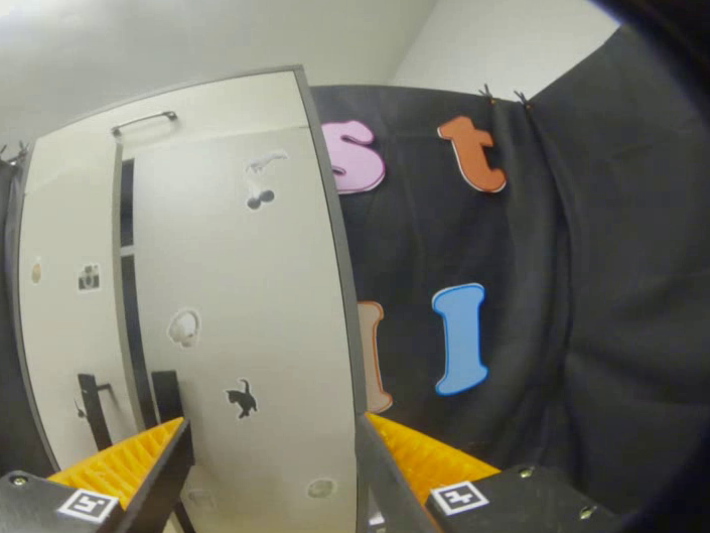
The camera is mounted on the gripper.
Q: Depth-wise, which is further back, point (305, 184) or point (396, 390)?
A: point (396, 390)
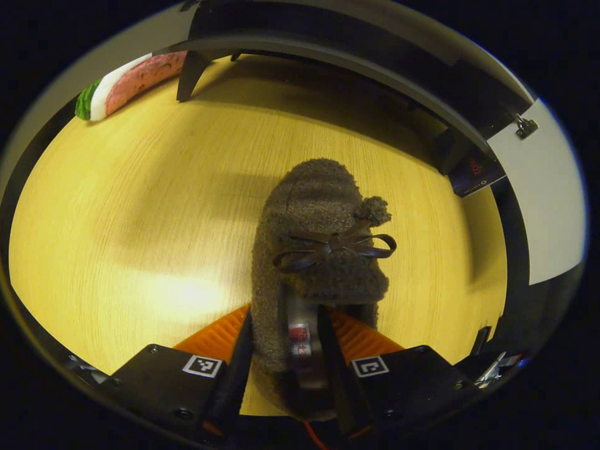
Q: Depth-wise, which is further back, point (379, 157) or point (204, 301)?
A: point (379, 157)
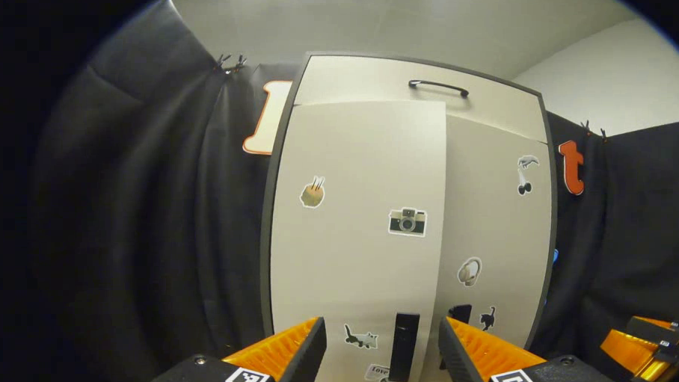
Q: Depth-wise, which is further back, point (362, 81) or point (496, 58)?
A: point (496, 58)
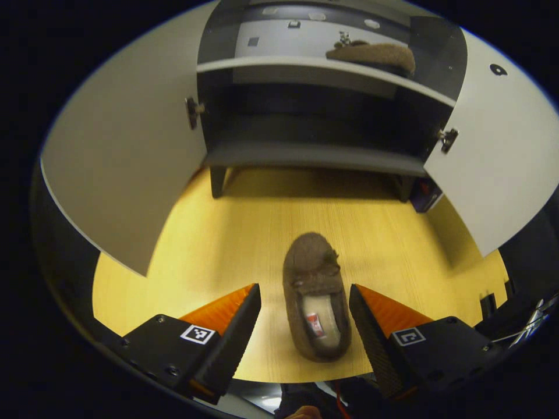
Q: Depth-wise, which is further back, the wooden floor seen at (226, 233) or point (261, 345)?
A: wooden floor seen at (226, 233)
